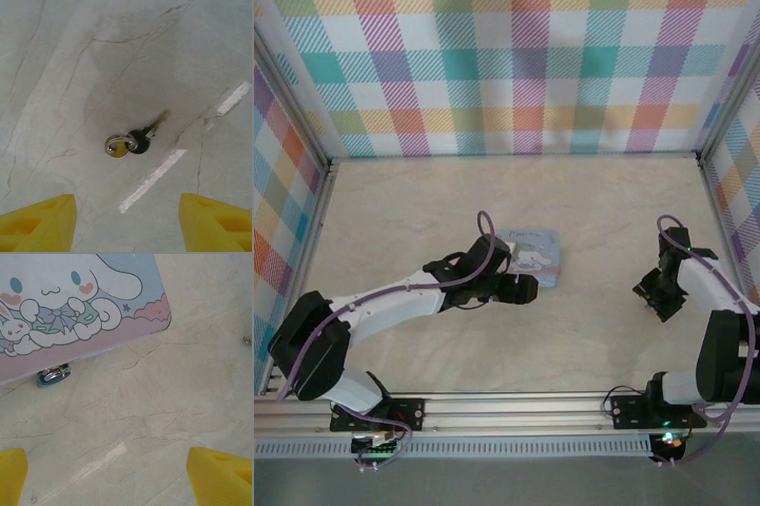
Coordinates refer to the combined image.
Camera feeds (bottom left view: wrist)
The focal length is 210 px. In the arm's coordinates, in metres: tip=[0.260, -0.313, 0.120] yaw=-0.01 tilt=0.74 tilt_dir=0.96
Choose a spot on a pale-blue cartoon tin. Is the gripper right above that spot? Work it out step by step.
Pale-blue cartoon tin: pixel (45, 317)
Where the gripper would land: (53, 434)
Offset right in the picture ≈ -0.025 m
Offset up in the picture ≈ 0.072 m
Picture right, in the arm's axes = (cos(yaw), sin(yaw)) = (cos(-0.01), sin(-0.01)) = (1.000, -0.010)
Picture up, in the arm's axes = (-sin(yaw), cos(yaw)) = (0.010, 1.000)
Move = offset right * picture right + offset up * picture up = -0.025 * (1.000, -0.010) + 0.072 * (0.010, 1.000) = (-0.024, 0.072) m
New position = tip + move = (0.260, -0.313) + (-0.024, 0.072) = (0.236, -0.241) m
Distance to move = sqrt((-0.024)^2 + 0.072^2) = 0.076 m
Lined up (within 0.02 m)? 0.076 >= 0.02, so no
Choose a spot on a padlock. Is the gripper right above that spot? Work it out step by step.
Padlock: pixel (53, 375)
Where the gripper would land: (53, 434)
Offset right in the picture ≈ -0.010 m
Offset up in the picture ≈ 0.046 m
Picture right, in the arm's axes = (cos(yaw), sin(yaw)) = (cos(-0.01), sin(-0.01)) = (1.000, -0.010)
Picture up, in the arm's axes = (-sin(yaw), cos(yaw)) = (0.010, 1.000)
Move = offset right * picture right + offset up * picture up = -0.010 * (1.000, -0.010) + 0.046 * (0.010, 1.000) = (-0.010, 0.046) m
New position = tip + move = (0.260, -0.313) + (-0.010, 0.046) = (0.250, -0.267) m
Distance to move = sqrt((-0.010)^2 + 0.046^2) = 0.047 m
Lined up (within 0.02 m)? 0.047 >= 0.02, so no
